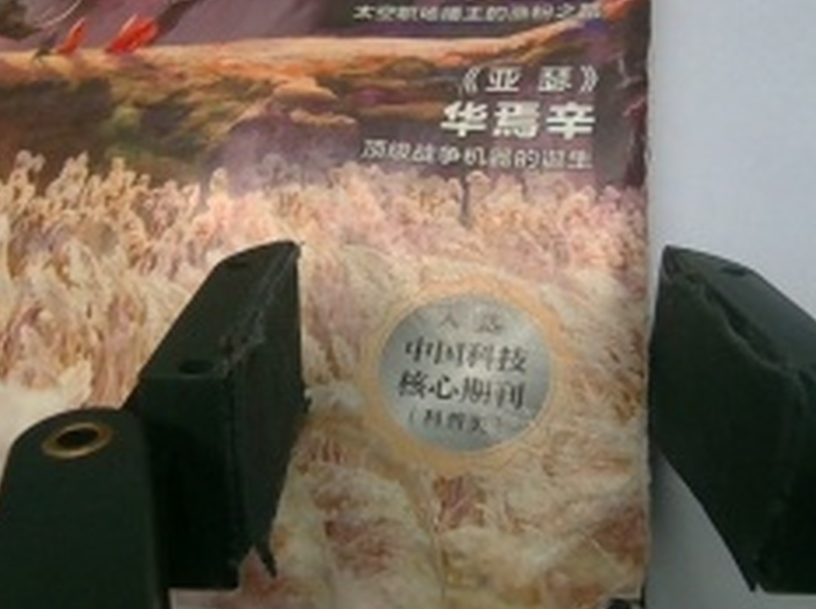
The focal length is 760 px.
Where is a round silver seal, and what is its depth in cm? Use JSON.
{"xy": [464, 355], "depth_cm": 9.4}
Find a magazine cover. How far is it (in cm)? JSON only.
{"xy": [75, 75], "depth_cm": 12.9}
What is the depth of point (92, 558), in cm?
5.1
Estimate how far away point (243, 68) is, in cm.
12.6
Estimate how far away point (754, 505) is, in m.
0.070
